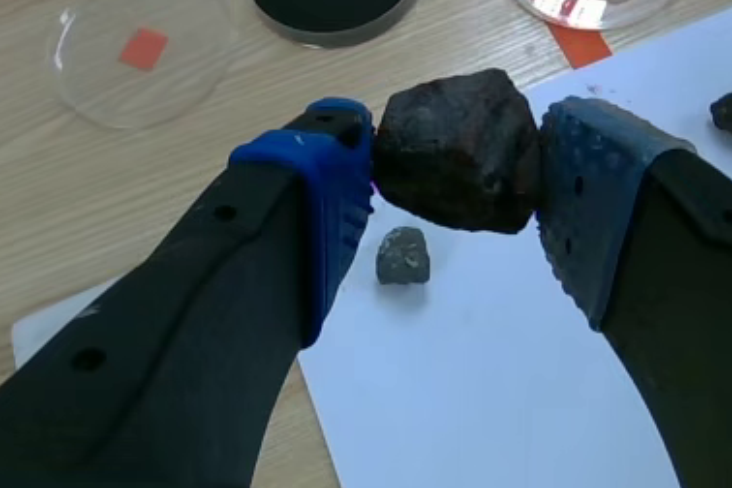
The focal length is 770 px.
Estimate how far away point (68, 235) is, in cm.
33.2
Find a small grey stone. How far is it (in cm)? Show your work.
Position in the image: (405, 250)
Opposite edges: (402, 227), (402, 283)
Size in pixels = 283 - 227 = 56 px
Physical size ~ 2.2 cm
Distance from the camera = focal length * physical size / size in pixels = 770 * 2.2 / 56 = 30.3 cm
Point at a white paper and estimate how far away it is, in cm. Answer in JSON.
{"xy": [504, 467], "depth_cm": 27.5}
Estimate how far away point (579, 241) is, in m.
0.135
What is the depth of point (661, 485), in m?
0.269
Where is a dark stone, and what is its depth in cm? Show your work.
Position in the image: (456, 148)
Opposite edges: (374, 151), (539, 151)
Size in pixels = 539 - 374 = 165 px
Physical size ~ 3.2 cm
Distance from the camera = focal length * physical size / size in pixels = 770 * 3.2 / 165 = 14.9 cm
